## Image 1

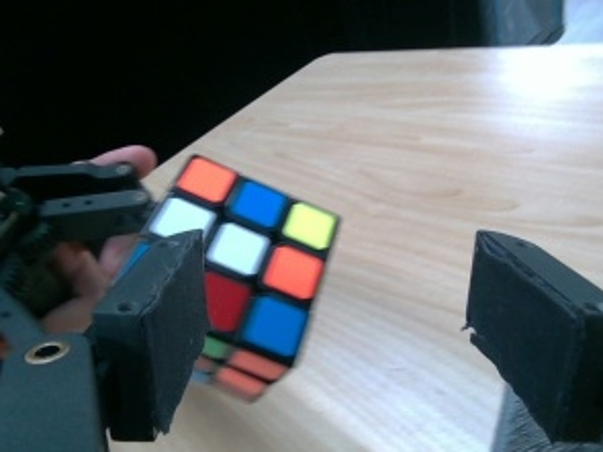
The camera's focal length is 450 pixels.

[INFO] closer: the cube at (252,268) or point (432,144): The cube at (252,268)
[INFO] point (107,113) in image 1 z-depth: 90.5 cm
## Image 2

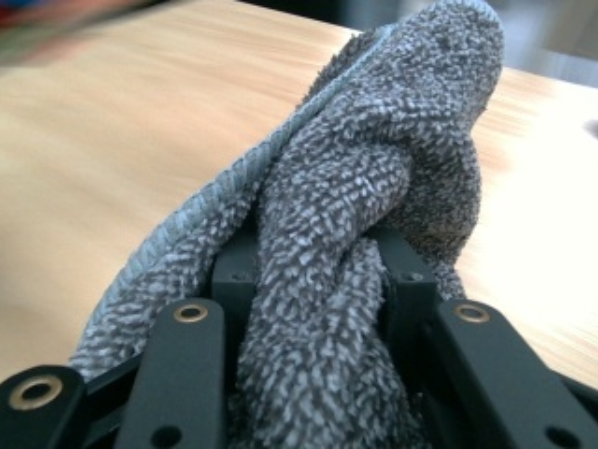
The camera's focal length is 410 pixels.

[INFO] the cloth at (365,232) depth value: 9.2 cm
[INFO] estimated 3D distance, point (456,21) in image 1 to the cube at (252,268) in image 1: 144.5 cm
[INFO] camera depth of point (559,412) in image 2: 5.2 cm
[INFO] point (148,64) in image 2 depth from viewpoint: 41.5 cm
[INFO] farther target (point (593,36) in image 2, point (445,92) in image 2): Point (593,36) in image 2
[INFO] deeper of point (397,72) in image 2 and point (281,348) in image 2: Point (397,72) in image 2
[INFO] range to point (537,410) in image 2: 5.2 cm
